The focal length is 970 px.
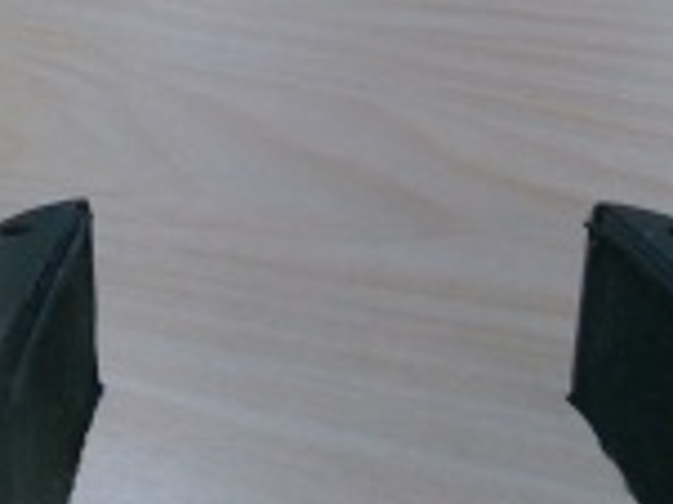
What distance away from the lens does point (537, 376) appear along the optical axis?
0.168 meters

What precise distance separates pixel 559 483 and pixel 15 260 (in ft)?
0.330

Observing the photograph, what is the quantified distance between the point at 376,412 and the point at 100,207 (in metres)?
0.073

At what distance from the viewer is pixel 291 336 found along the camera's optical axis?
17.6 centimetres

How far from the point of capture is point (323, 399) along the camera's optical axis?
168mm

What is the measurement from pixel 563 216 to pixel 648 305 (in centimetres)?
9.8

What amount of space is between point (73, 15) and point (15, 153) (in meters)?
0.047

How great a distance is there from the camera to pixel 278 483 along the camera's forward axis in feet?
0.523

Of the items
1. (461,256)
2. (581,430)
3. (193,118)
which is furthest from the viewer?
(193,118)

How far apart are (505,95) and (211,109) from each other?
63mm

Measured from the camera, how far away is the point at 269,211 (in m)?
0.193

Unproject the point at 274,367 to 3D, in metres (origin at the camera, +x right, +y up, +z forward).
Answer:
(-0.011, -0.020, 0.172)

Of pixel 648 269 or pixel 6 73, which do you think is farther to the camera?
pixel 6 73

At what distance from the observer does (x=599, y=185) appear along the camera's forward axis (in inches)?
7.55

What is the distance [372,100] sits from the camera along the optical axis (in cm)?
21.0

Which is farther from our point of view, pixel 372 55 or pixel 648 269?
pixel 372 55

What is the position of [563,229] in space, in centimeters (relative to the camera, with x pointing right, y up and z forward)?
(4.2, 0.4, 18.6)

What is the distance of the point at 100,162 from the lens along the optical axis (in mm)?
204

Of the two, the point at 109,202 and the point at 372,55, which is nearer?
the point at 109,202

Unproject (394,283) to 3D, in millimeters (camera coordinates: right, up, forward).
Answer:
(10, -6, 181)

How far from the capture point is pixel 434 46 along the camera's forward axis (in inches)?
8.59

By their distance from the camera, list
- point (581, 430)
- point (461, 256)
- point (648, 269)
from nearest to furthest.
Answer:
point (648, 269) → point (581, 430) → point (461, 256)
